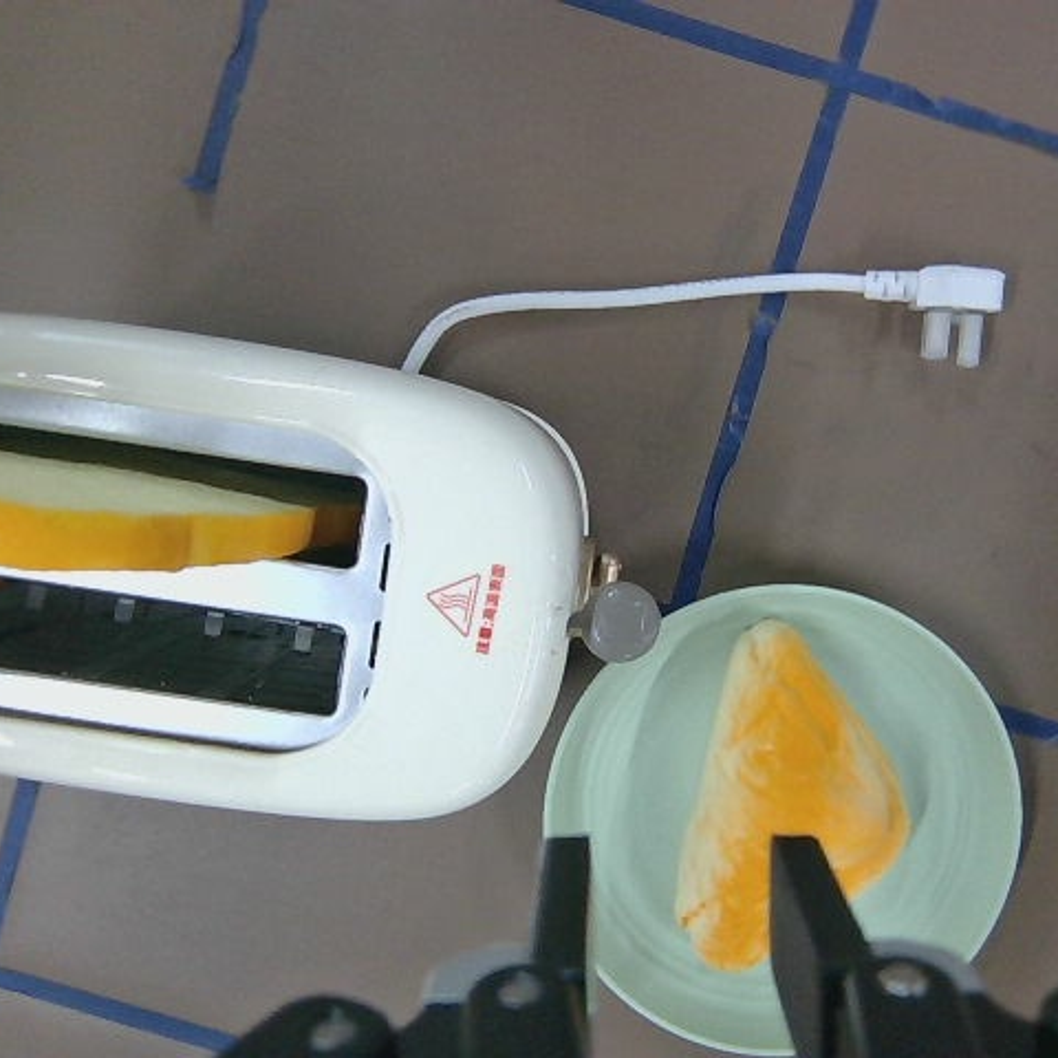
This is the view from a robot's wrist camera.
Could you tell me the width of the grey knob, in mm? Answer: 24 mm
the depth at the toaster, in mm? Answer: 284 mm
